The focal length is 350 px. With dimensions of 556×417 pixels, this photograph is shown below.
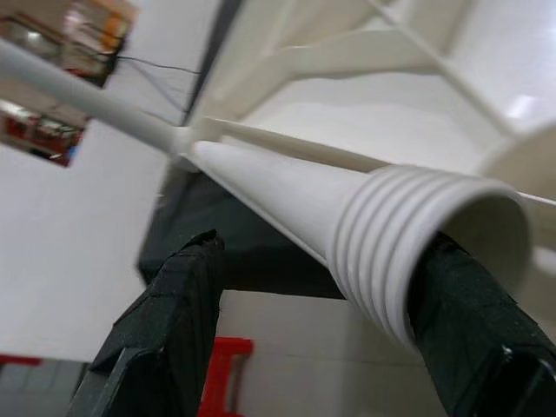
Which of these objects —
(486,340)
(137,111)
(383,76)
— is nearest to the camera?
(486,340)

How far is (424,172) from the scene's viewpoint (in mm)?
83

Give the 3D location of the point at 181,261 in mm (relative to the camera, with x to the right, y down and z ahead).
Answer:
(-23, 13, 84)

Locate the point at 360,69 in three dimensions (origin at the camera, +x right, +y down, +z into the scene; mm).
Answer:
(47, -77, 199)

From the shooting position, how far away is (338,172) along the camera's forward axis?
0.403 feet

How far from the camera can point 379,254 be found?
7.7 centimetres

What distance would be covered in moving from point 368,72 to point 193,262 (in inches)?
6.12

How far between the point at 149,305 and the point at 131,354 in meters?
0.011

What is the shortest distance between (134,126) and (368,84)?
0.314 m

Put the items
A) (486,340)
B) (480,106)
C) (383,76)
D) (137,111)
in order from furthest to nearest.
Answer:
(137,111), (383,76), (480,106), (486,340)

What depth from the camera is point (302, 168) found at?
0.462ft

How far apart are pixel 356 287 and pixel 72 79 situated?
402mm

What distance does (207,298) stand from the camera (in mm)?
86

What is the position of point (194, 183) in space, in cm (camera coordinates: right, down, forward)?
(-11.2, -3.0, 47.3)

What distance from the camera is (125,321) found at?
0.067m

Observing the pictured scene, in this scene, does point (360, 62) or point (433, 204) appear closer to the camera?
point (433, 204)

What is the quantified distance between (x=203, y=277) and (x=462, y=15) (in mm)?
153

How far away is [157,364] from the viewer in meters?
0.062

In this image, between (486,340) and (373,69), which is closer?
(486,340)

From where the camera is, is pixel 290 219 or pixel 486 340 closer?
pixel 486 340

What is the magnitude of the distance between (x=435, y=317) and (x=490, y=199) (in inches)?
1.16

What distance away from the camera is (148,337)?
64 mm

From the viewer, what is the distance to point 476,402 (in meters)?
0.065
